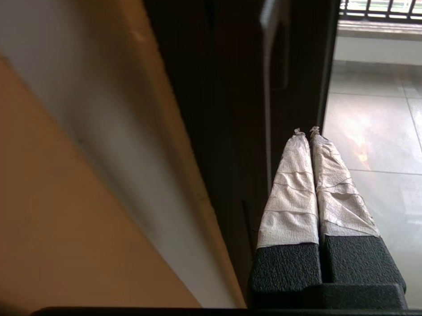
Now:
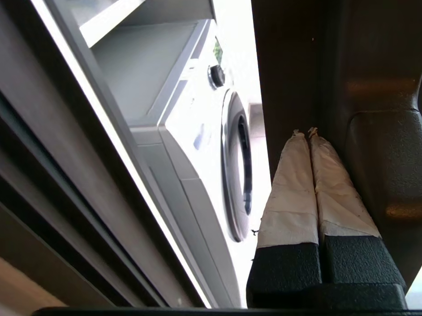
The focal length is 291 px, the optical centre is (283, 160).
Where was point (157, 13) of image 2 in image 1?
out of view
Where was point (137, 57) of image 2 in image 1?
out of view
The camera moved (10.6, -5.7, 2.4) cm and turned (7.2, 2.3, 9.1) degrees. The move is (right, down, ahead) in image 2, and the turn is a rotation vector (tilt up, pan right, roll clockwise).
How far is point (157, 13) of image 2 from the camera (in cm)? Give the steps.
Match in image 1: out of view, so can't triangulate
Depth by eye ≈ 88.6 cm
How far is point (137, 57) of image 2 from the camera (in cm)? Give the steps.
Match in image 1: out of view, so can't triangulate
Depth by eye ≈ 65.6 cm
